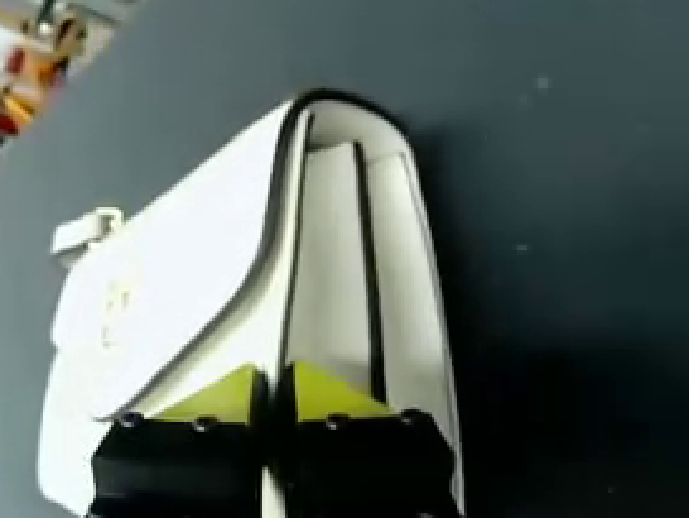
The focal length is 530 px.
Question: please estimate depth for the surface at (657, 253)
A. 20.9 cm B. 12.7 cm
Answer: B.

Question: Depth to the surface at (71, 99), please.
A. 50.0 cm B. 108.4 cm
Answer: A.

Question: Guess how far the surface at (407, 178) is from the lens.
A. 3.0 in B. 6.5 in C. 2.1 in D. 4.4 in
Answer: B.

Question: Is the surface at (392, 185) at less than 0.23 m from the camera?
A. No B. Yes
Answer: B.

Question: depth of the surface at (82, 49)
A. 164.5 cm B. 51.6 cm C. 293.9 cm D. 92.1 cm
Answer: C.

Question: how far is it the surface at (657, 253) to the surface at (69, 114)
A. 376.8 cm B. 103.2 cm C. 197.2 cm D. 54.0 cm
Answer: D.

